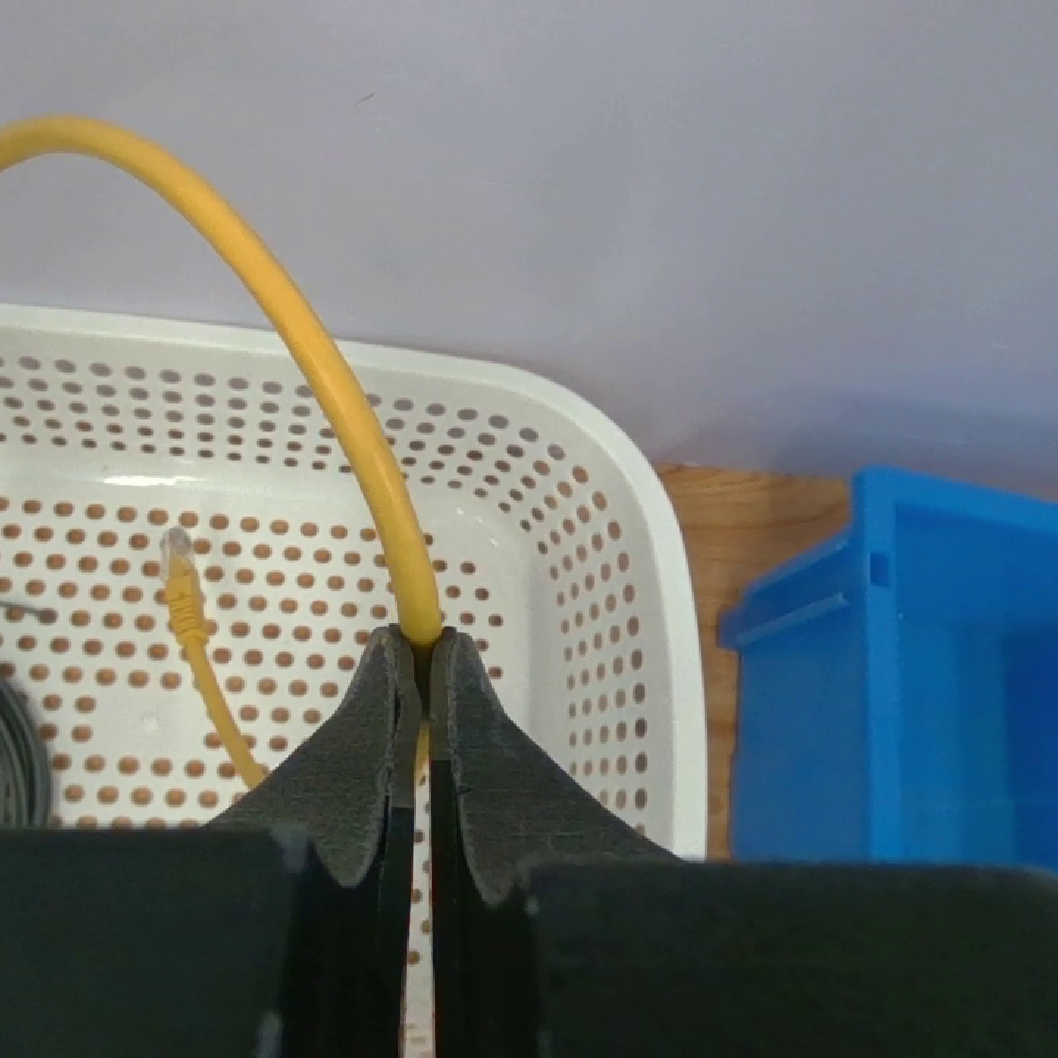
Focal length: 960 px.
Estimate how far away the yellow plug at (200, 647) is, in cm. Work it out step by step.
True size ≈ 9.7 cm
Edge pixels: (165, 533), (241, 777)
Apparent size = √((241 − 165)² + (777 − 533)²) = 256 px
Depth = focal length × true size / apparent size = 960 × 9.7 / 256 = 36.4 cm
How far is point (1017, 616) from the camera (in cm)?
40.0
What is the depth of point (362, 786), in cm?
8.5
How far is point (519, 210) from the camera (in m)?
0.260
